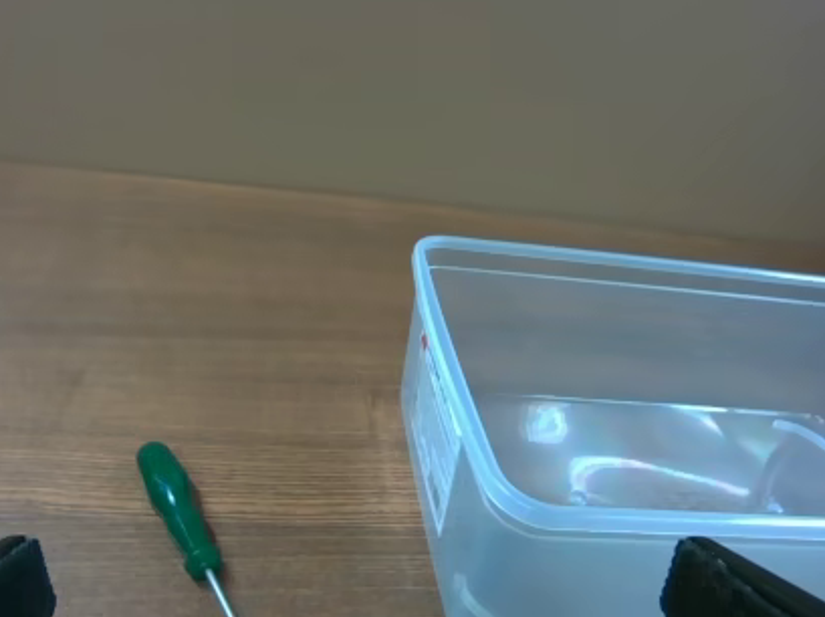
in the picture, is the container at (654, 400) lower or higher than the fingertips higher
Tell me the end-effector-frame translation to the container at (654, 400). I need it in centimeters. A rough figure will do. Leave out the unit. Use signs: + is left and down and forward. (-18, 14, 27)
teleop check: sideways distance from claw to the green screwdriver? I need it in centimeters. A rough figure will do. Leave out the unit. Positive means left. 8
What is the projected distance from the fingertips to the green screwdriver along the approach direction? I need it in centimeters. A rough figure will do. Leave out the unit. 16
